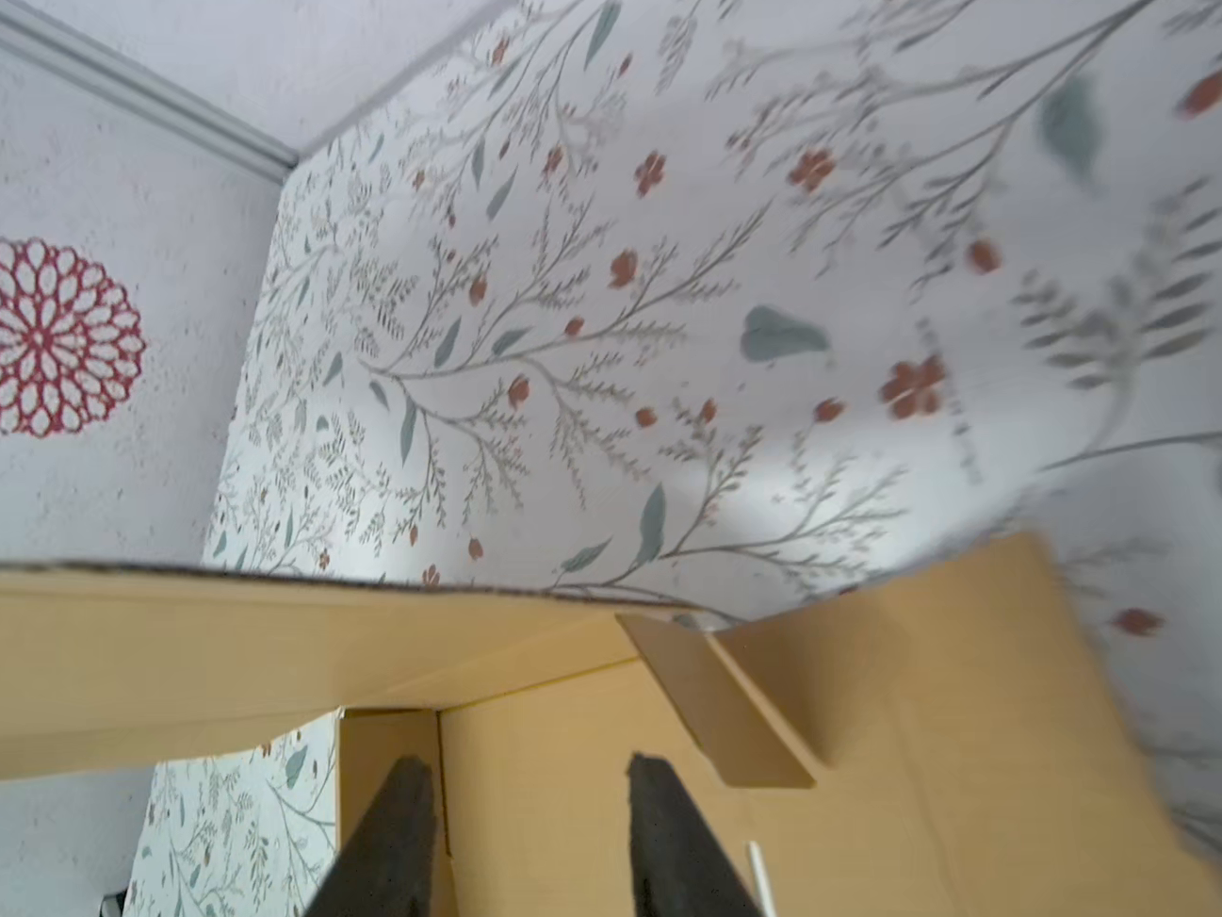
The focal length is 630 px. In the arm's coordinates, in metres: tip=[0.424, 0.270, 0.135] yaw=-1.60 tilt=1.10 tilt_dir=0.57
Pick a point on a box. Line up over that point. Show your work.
Box: pixel (892, 733)
Spot straight below the gripper: (863, 755)
Offset right in the picture ≈ 0.009 m
Offset up in the picture ≈ 0.005 m
Picture right, in the arm's axes = (cos(yaw), sin(yaw)) = (cos(-1.60), sin(-1.60)) = (-0.029, -1.000)
Picture up, in the arm's axes = (-sin(yaw), cos(yaw)) = (1.000, -0.029)
Move = offset right * picture right + offset up * picture up = 0.009 * (-0.029, -1.000) + 0.005 * (1.000, -0.029) = (0.005, -0.009) m
Target = tip + move = (0.424, 0.270) + (0.005, -0.009) = (0.429, 0.261) m
Length of the move = sqrt(0.005^2 + (-0.009)^2) = 0.010 m
Lined up to begin with (within 0.02 m)? 0.010 < 0.02, so yes
